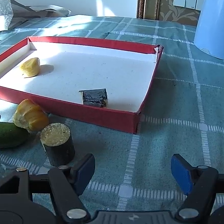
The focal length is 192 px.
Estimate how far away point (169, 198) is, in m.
0.172
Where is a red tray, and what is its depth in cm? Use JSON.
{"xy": [73, 109], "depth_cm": 22.6}
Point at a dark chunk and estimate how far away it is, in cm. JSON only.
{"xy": [94, 96], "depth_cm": 22.7}
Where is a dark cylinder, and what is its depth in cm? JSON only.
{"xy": [58, 144], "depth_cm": 17.6}
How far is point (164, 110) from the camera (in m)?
0.268
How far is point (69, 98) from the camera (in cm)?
27.3
